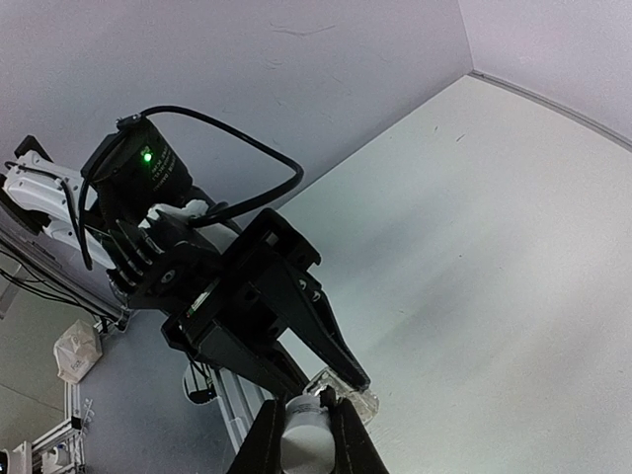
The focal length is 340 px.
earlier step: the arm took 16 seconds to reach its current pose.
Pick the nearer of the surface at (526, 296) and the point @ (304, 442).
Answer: That's the point @ (304, 442).
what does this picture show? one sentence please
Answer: a black robot gripper on another arm holds a small clear object over a white surface, right by a white and grey cylindrical item between the near gripper's fingers.
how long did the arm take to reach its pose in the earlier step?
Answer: it took 16 seconds.
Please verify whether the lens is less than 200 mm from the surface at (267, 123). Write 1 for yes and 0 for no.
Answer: 0
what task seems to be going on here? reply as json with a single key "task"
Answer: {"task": "two grippers bringing a small clear object and a white and grey cylindrical item together"}
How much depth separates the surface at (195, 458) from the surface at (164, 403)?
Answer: By about 91 mm.
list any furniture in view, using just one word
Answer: table
